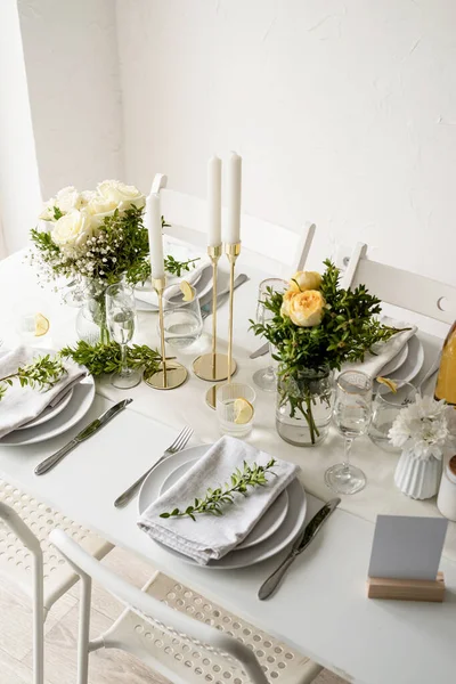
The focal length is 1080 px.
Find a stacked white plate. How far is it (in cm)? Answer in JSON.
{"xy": [260, 535], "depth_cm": 167.1}
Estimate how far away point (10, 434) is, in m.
1.868
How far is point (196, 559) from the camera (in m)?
1.638
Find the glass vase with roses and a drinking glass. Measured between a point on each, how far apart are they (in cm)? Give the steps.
Glass vase with roses: pixel (317, 347), depth: about 171.5 cm
Drinking glass: pixel (350, 429), depth: about 176.0 cm
Offset in the image plane: about 14.5 cm
Depth offset = 176.0 - 171.5 = 4.5 cm
Total distance = sqrt(offset in the image plane^2 + depth offset^2) = sqrt(14.5^2 + 4.5^2) = 15.2 cm
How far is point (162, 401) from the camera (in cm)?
196.9
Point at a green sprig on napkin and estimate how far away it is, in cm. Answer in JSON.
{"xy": [226, 491], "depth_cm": 172.7}
